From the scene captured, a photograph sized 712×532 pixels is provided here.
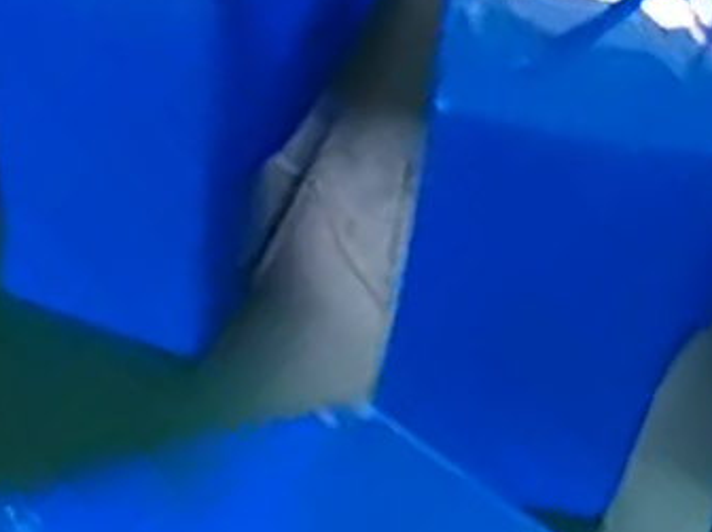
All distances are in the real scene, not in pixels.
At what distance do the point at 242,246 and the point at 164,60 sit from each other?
9.7 centimetres

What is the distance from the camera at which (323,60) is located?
44.9 cm

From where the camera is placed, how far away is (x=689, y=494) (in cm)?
45.5

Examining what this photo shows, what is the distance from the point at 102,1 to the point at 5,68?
0.135ft

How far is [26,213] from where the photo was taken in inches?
17.59

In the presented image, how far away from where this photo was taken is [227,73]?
39.8 cm

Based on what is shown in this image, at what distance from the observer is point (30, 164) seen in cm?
43.4

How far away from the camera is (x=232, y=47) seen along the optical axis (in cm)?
39.1

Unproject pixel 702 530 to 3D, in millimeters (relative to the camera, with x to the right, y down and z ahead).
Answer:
(99, 76, 456)

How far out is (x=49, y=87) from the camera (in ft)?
1.347

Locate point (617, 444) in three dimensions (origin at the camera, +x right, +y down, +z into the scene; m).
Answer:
(0.071, 0.048, 0.432)

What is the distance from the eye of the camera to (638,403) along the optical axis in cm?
42.2

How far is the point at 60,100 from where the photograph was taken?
16.30 inches

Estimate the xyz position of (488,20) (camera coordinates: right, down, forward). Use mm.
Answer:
(32, -59, 372)
